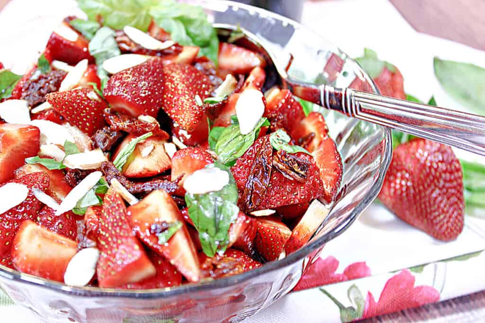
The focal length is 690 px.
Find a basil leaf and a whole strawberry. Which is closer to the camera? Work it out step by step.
Basil leaf: pixel (214, 214), depth ≈ 21.6 cm
Whole strawberry: pixel (426, 187), depth ≈ 29.1 cm
Depths: 21.6 < 29.1
Answer: basil leaf
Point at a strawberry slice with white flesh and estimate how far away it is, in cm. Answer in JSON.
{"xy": [156, 220], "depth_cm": 21.2}
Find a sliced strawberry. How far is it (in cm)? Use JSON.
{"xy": [120, 247], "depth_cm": 20.5}
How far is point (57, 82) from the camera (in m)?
0.275
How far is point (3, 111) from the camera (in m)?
0.257
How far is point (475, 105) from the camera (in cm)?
32.6
